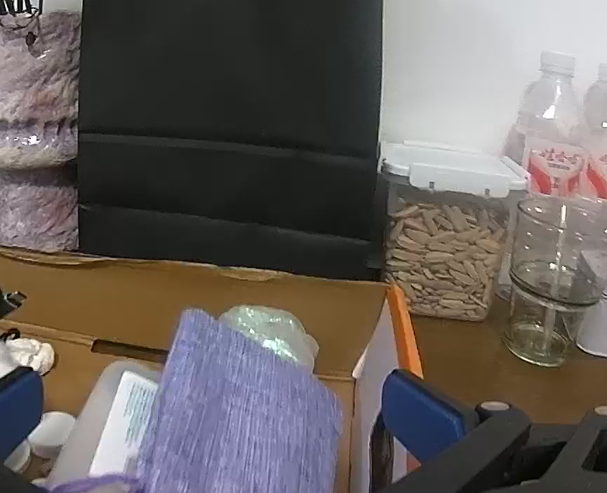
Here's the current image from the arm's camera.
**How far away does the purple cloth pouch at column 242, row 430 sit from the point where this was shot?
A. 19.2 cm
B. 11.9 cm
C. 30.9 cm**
A

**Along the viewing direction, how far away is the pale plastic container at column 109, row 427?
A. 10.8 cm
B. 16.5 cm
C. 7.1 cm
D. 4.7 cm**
B

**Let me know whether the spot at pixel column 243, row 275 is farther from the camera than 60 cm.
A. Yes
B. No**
B

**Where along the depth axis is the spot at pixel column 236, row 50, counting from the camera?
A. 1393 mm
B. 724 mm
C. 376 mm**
C

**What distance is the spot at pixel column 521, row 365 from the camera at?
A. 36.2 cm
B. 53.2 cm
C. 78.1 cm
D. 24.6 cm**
A

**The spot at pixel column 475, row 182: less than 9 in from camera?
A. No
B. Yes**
A

